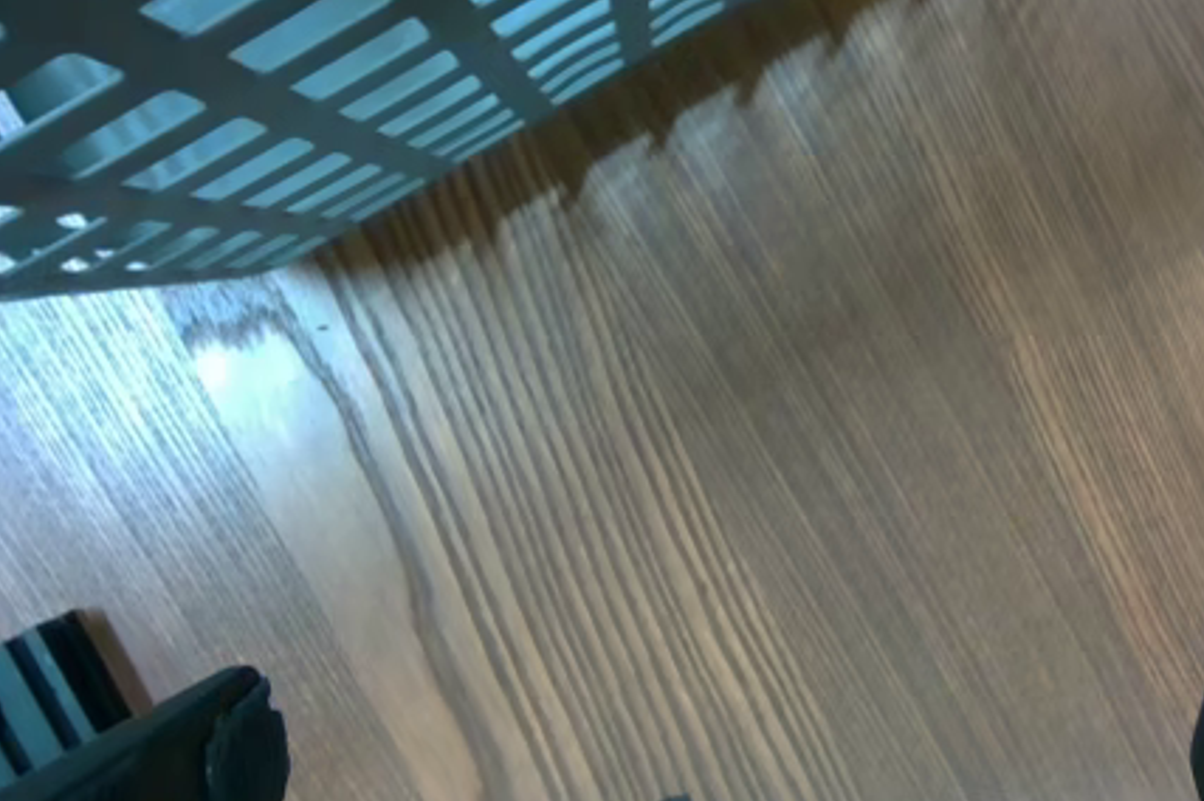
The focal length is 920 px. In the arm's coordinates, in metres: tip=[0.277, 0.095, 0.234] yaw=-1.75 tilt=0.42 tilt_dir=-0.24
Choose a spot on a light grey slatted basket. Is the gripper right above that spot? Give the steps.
Light grey slatted basket: pixel (170, 69)
Going straight down, the gripper lands at: (720, 464)
Offset right in the picture ~ -0.085 m
Offset up in the picture ~ 0.081 m
Picture right, in the arm's axes = (cos(yaw), sin(yaw)) = (cos(-1.75), sin(-1.75)) = (-0.178, -0.984)
Picture up, in the arm's axes = (-sin(yaw), cos(yaw)) = (0.984, -0.178)
Move = offset right * picture right + offset up * picture up = -0.085 * (-0.178, -0.984) + 0.081 * (0.984, -0.178) = (0.095, 0.069) m
Target = tip + move = (0.277, 0.095) + (0.095, 0.069) = (0.372, 0.164) m
Distance to move = sqrt(0.095**2 + 0.069**2) = 0.117 m
Lined up (within 0.02 m)? 0.117 >= 0.02, so no
